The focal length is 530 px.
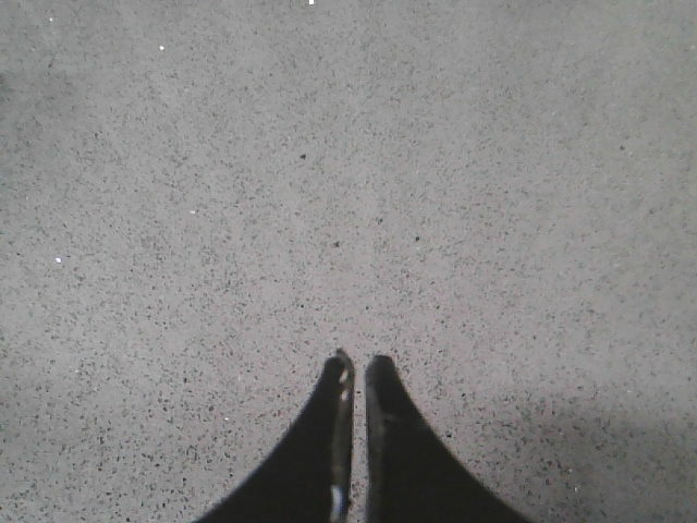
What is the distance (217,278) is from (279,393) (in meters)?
0.101

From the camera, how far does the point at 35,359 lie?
1.204ft

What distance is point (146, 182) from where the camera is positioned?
17.44 inches

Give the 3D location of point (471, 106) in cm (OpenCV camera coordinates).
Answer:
(10.2, -12.4, 46.2)

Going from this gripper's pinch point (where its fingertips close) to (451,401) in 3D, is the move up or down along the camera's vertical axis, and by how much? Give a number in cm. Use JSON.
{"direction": "down", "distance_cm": 6.2}

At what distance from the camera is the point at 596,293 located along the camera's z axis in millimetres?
362

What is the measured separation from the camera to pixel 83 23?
0.564 meters

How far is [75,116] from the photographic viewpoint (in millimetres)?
491

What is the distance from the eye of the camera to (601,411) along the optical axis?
32.1cm

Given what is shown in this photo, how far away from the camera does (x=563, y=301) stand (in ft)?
1.181

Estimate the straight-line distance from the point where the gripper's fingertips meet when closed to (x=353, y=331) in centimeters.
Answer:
24.4

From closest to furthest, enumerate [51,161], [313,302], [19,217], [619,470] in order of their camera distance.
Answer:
[619,470] → [313,302] → [19,217] → [51,161]

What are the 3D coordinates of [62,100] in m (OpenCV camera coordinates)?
(-0.271, -0.139, 0.503)

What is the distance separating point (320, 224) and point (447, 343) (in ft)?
0.431

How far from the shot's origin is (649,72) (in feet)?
1.527

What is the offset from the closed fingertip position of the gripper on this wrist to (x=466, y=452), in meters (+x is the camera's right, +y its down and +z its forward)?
(0.066, 0.087, 0.198)

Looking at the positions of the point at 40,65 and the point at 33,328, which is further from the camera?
the point at 40,65

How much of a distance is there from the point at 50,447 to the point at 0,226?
0.194 metres

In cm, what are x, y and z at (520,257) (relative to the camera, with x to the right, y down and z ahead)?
(11.9, 0.6, 38.0)

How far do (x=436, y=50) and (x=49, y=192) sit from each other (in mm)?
362

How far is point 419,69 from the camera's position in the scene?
1.613 ft

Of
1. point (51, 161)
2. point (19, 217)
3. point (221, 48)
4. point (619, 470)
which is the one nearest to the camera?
point (619, 470)

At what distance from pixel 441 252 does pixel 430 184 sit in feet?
0.206

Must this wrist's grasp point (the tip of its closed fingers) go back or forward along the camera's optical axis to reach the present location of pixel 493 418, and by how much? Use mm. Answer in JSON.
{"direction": "forward", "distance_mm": 207}

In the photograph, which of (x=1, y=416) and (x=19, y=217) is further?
(x=19, y=217)

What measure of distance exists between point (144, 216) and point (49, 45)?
26.3 centimetres

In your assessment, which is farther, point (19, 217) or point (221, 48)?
point (221, 48)
